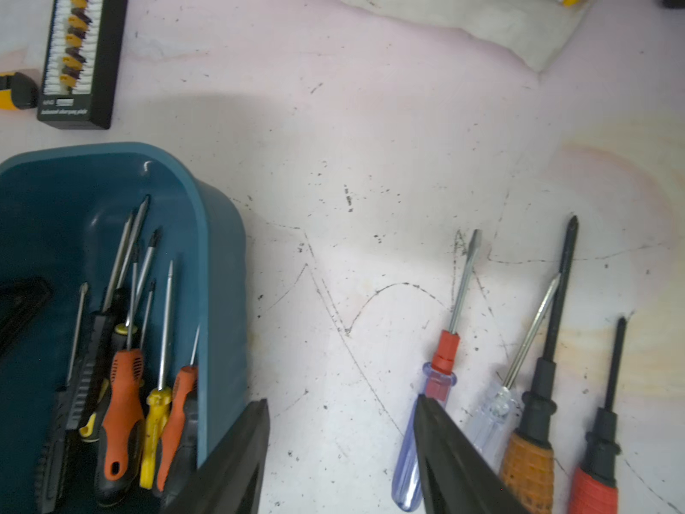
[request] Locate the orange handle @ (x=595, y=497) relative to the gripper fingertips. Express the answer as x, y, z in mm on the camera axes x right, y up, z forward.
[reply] (133, -68, 54)
